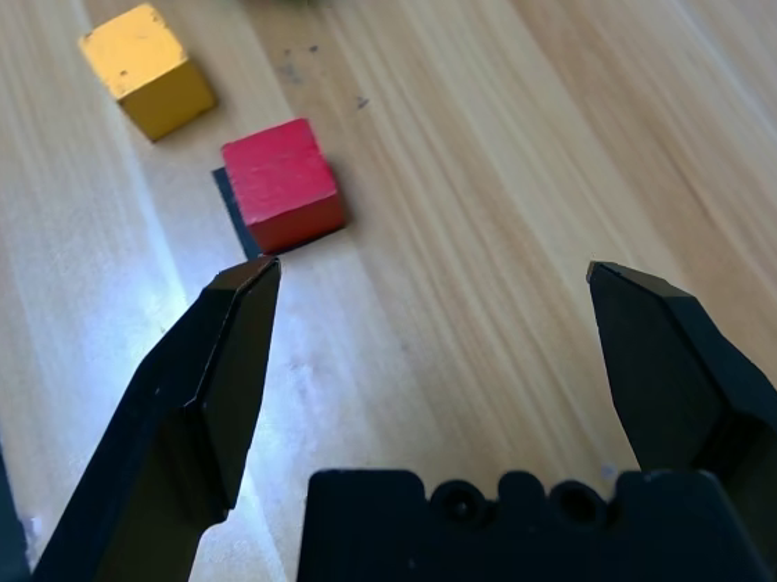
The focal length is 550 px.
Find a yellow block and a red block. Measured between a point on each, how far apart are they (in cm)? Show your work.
Yellow block: at (147, 69), depth ~ 24.4 cm
Red block: at (281, 182), depth ~ 22.7 cm
Offset across the image ~ 8.3 cm
Depth offset = 24.4 - 22.7 = 1.7 cm
Distance = sqrt(offset across the image**2 + depth offset**2) = sqrt(8.3**2 + 1.7**2) = 8.5 cm
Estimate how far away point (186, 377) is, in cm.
8.3
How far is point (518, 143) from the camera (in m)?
0.278
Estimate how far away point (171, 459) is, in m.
0.077
